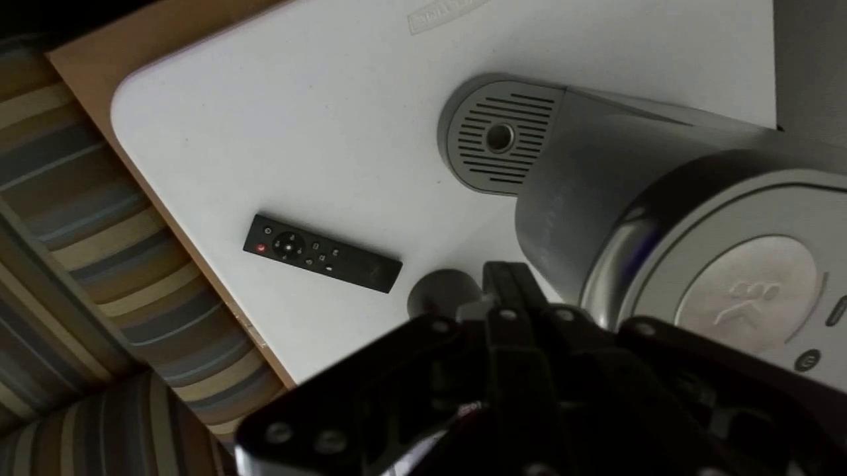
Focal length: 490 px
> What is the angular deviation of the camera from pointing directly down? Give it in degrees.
28
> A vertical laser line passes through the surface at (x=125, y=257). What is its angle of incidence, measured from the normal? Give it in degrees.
5
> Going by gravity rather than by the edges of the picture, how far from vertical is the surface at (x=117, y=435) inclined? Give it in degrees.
32
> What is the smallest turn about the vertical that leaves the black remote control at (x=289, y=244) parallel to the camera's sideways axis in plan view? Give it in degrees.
26
